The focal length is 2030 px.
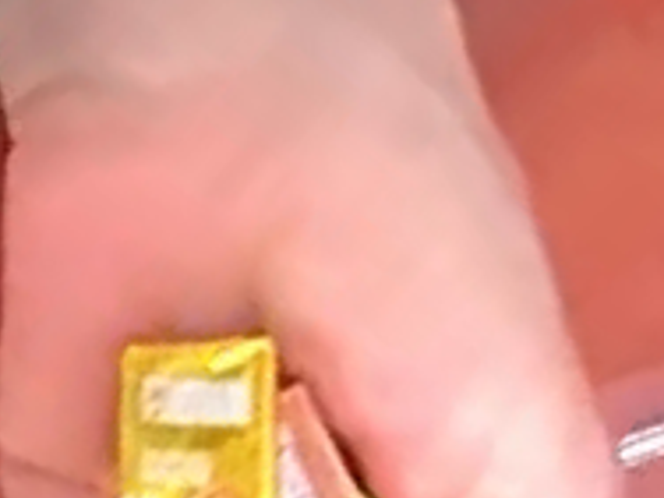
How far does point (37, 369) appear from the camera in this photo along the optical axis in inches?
9.49

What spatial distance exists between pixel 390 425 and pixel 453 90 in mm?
38

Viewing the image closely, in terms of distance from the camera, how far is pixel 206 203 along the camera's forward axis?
0.226 m

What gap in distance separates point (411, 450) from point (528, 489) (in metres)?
0.014

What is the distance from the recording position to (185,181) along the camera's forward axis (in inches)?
8.93

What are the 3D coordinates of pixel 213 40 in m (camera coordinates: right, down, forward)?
(-0.013, -0.023, 0.227)

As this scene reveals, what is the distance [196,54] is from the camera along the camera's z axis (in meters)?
0.227

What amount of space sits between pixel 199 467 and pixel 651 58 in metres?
0.133

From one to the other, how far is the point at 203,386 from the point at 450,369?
27 mm

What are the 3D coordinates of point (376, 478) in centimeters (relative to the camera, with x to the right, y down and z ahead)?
(0.5, 2.5, 22.5)

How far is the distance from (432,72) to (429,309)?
0.027 metres

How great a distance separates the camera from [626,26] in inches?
12.58

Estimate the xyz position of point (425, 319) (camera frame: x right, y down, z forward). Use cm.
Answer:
(1.0, 0.8, 22.2)

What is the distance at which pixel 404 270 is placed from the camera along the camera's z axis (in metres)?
0.223

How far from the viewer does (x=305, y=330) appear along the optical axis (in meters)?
0.224

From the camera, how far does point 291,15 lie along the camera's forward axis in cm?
22.5

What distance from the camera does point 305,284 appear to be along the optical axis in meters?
0.224
